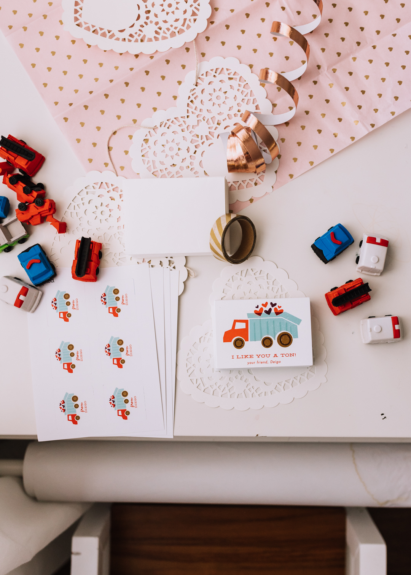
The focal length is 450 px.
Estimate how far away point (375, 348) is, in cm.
48.4
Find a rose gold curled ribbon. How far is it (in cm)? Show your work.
Location: (249, 146)
Edges: (246, 171), (254, 114)
Apparent size = √((254 − 246)² + (171 − 114)²) = 58 px
Physical size ≈ 6.0 cm
Distance from the camera = focal length × physical size ÷ apparent size = 450 × 6.0 ÷ 58 = 46.6 cm
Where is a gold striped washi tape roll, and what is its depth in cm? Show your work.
Location: (221, 238)
Edges: (223, 261), (242, 215)
Apparent size = √((242 − 223)² + (261 − 215)²) = 50 px
Physical size ≈ 5.0 cm
Distance from the camera = focal length × physical size ÷ apparent size = 450 × 5.0 ÷ 50 = 45.0 cm
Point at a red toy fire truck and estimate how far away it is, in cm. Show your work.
Location: (348, 296)
Edges: (328, 305), (369, 286)
Apparent size = √((369 − 328)² + (305 − 286)²) = 45 px
Physical size ≈ 4.7 cm
Distance from the camera = focal length × physical size ÷ apparent size = 450 × 4.7 ÷ 45 = 47.0 cm
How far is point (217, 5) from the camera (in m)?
0.487
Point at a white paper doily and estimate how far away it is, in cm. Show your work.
Location: (247, 379)
Edges: (232, 408), (268, 262)
Apparent size = √((268 − 232)² + (408 − 262)²) = 150 px
Physical size ≈ 16.1 cm
Distance from the camera = focal length × physical size ÷ apparent size = 450 × 16.1 ÷ 150 = 48.3 cm
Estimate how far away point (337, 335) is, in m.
0.487
